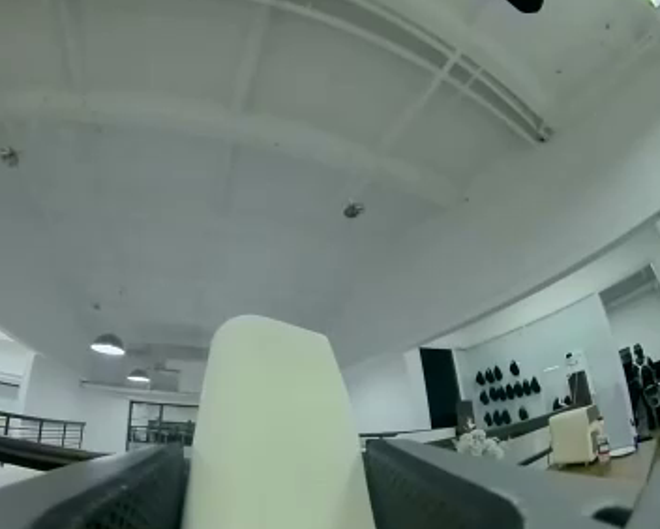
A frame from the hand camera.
### Find the distance between the spot at column 319, row 291 and the camera. In m, please.
4.69 m.

### Is the spot at column 509, row 389 more distant from the camera than 7 m? Reply YES or NO.
NO.

### So how far away from us is the spot at column 214, row 160 in this picture, in m?
The spot at column 214, row 160 sits about 2.57 m away.

### What's the depth of the spot at column 426, row 400 in this frame, in m?
It's roughly 4.13 m from the lens.

### Based on this photo, what's the distance between the spot at column 509, row 389 and the spot at column 68, row 376, in m?
Estimated: 8.52 m.

### From where this photo was taken, how far away is the spot at column 400, row 197, in m?
3.43 m, roughly.

### Is the spot at column 68, row 376 nearer the camera than the spot at column 450, row 134, or is it the reverse?
The spot at column 450, row 134 is the nearer one.

